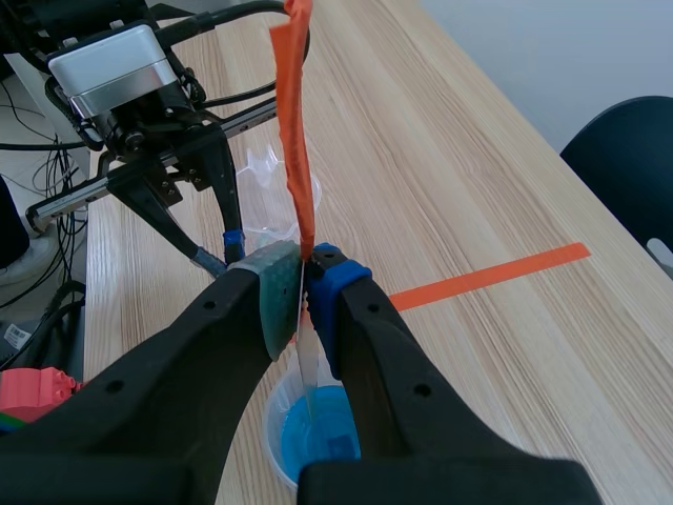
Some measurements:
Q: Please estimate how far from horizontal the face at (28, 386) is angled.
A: 18°
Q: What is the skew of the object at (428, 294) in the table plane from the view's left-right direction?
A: 16°
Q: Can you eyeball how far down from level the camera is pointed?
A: 56°
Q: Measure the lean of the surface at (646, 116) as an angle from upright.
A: 56°
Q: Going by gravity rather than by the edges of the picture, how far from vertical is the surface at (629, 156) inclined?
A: 31°
